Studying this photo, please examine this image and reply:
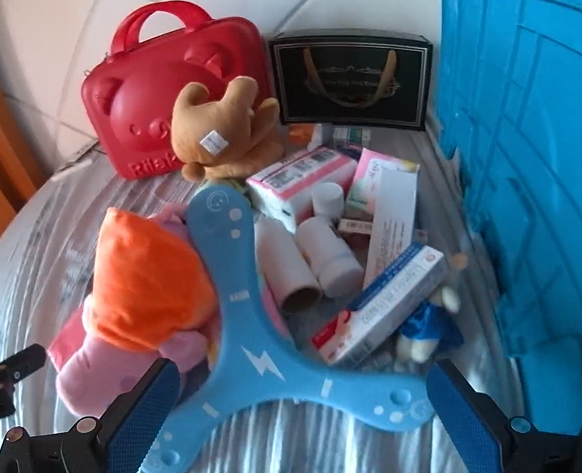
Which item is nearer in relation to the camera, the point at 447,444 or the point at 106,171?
the point at 447,444

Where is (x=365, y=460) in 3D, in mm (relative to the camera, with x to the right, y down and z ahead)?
(57, 171, 179)

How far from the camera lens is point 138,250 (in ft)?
0.639

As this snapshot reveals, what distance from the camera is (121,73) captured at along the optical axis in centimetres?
33.8

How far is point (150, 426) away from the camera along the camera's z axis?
79mm

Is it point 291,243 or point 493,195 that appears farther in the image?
point 291,243

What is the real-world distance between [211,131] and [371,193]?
0.587 ft

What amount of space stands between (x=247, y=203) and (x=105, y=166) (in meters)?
0.536

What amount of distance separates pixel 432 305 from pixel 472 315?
0.058m

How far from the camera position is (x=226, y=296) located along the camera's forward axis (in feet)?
0.710

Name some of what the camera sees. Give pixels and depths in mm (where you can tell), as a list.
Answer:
- large blue crate (575, 175)
- blue three-armed boomerang (251, 330): 211 mm
- small blue-dressed doll (431, 325): 212 mm
- black box (351, 78): 456 mm

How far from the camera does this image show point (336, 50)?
1.401 ft

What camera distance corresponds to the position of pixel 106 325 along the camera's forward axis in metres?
0.186

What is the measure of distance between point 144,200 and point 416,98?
1.612 feet

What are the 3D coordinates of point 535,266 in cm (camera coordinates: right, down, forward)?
(14.3, 1.3, 13.2)

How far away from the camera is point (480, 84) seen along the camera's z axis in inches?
7.48

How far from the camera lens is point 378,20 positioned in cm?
48.3
